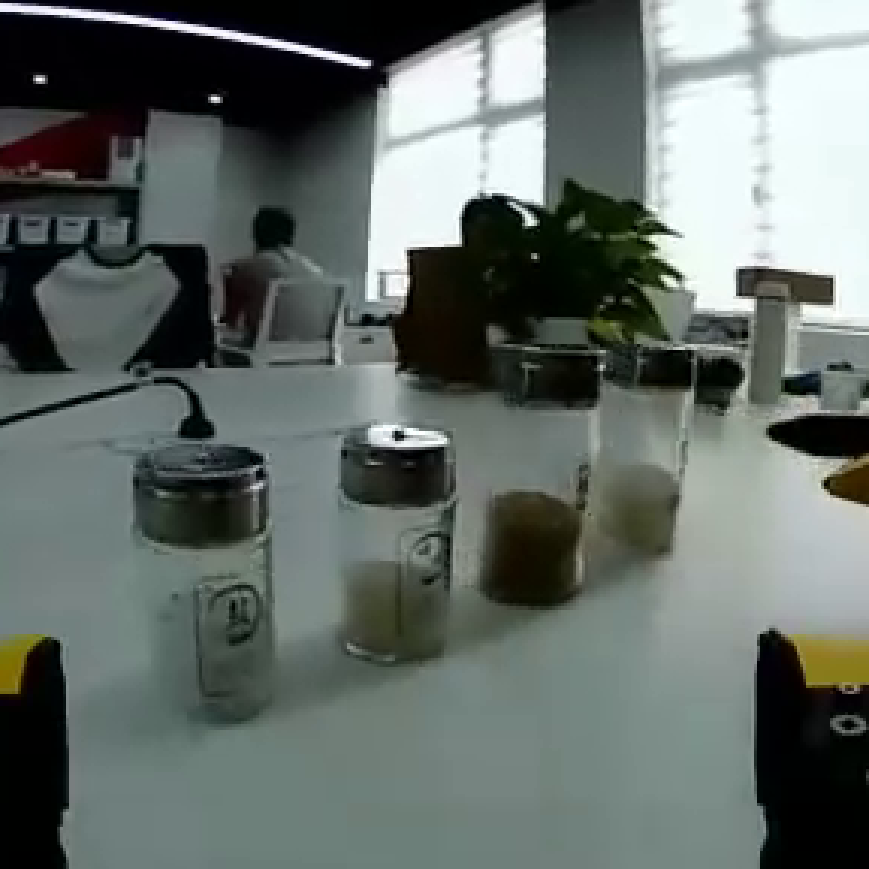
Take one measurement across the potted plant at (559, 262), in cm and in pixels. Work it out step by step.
Actual span ≈ 32.0 cm
Opposite edges: (478, 262), (665, 262)
Span in the image = 665 - 478 = 187 px
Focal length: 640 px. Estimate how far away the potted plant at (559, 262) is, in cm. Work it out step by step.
Distance = focal length × actual span / span in the image = 640 × 32.0 / 187 = 109.5 cm
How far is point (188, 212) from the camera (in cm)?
487.8
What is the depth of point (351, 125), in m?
4.65
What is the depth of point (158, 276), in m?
1.21
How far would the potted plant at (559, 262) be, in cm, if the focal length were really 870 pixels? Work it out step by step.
Distance = focal length × actual span / span in the image = 870 × 32.0 / 187 = 148.9 cm
